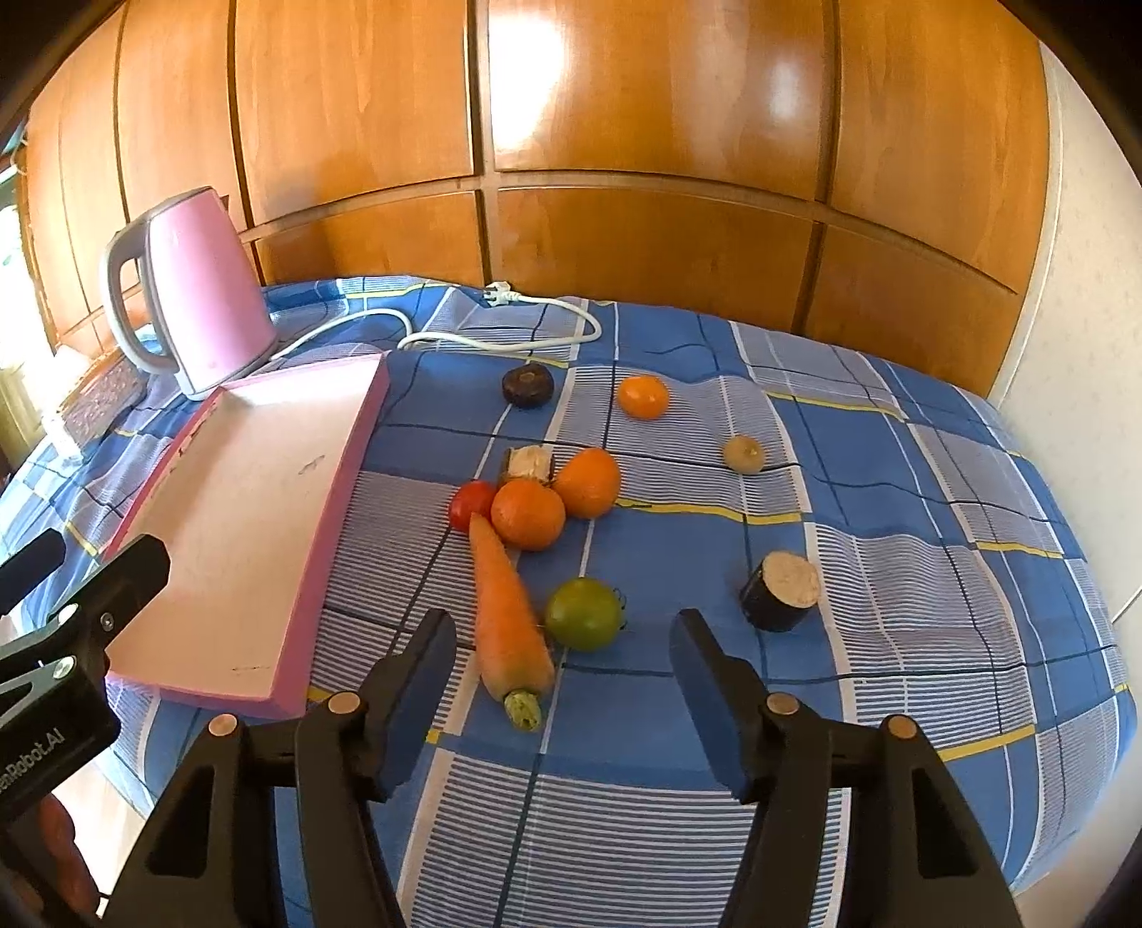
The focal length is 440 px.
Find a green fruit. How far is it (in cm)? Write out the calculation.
Position in the image: (584, 610)
Endpoints: (552, 594), (615, 635)
Size in the image = √((615 - 552)² + (635 - 594)²) = 75 px
Actual size ≈ 3.2 cm
Depth = focal length × actual size / size in the image = 440 × 3.2 / 75 = 18.8 cm
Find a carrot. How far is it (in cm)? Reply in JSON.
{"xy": [517, 672], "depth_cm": 15.8}
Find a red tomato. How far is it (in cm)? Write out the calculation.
Position in the image: (473, 497)
Endpoints: (464, 532), (477, 480)
Size in the image = √((477 - 464)² + (532 - 480)²) = 54 px
Actual size ≈ 2.9 cm
Depth = focal length × actual size / size in the image = 440 × 2.9 / 54 = 23.6 cm
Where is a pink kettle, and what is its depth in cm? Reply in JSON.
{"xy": [215, 333], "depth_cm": 33.9}
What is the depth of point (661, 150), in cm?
34.5
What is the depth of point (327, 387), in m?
0.337
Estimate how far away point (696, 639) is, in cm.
10.0
